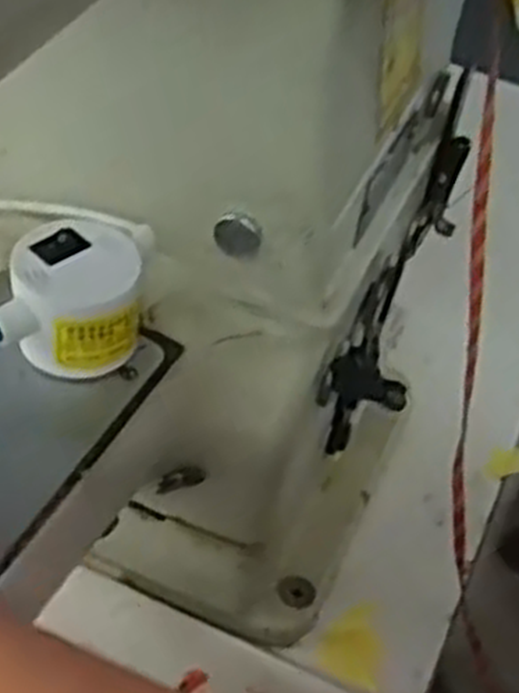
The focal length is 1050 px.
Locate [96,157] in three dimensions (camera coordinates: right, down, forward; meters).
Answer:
(-0.051, -0.058, 0.331)

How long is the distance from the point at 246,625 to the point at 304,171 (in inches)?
7.77

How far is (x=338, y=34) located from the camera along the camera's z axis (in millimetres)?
276

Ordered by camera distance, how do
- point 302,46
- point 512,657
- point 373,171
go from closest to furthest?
point 302,46
point 373,171
point 512,657

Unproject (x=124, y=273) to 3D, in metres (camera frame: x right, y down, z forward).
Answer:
(-0.038, -0.020, 0.297)

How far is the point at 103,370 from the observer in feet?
1.000

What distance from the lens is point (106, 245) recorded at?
30.0cm

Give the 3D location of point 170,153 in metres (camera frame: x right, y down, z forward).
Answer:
(-0.027, -0.057, 0.318)

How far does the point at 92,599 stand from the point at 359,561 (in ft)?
0.397

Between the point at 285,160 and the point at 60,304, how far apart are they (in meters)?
0.075

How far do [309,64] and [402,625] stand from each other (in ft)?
0.835

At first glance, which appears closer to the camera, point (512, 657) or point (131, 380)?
point (131, 380)

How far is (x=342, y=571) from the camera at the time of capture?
45.3cm

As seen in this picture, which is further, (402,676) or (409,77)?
(402,676)

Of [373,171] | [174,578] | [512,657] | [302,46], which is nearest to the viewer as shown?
[302,46]

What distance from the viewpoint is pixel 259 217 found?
0.316m

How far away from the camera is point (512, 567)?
0.709 metres

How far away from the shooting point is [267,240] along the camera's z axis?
321 mm

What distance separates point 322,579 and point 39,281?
21.7cm

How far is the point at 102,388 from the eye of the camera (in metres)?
0.302

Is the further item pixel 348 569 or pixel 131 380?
pixel 348 569

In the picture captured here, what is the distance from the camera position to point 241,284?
332mm

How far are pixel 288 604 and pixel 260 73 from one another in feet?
0.747
